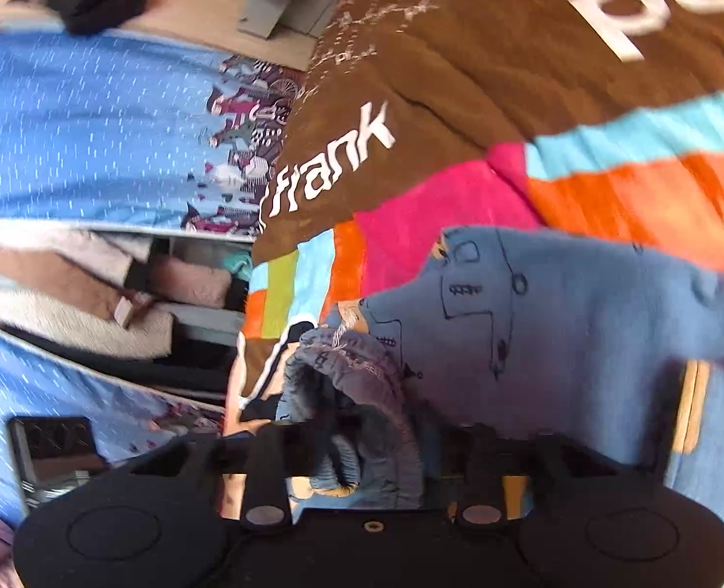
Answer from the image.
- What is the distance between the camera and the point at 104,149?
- 72.6 cm
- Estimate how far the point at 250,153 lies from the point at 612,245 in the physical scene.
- 94.5 cm
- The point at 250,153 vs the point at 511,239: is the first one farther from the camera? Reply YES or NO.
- YES
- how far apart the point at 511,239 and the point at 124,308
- 80.5 cm
